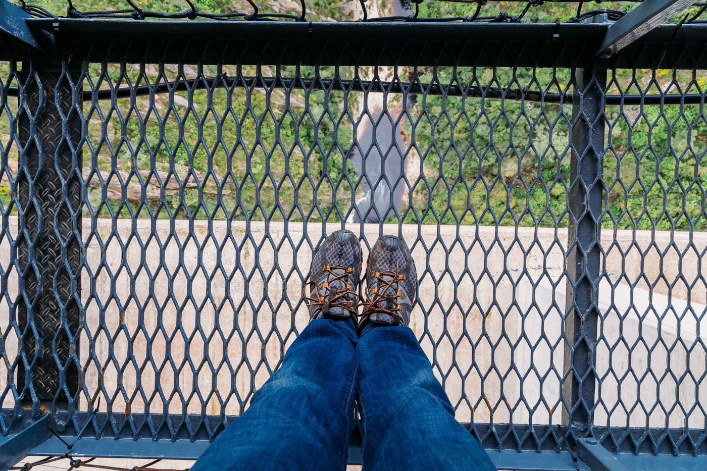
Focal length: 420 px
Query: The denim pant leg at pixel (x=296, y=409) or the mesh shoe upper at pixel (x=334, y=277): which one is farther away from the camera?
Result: The mesh shoe upper lies farther out.
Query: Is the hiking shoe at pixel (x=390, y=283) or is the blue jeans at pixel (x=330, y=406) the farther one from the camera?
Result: The hiking shoe, it's more distant.
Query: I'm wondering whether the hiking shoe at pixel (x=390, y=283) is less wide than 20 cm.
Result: yes
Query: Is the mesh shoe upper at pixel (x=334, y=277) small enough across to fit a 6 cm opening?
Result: no
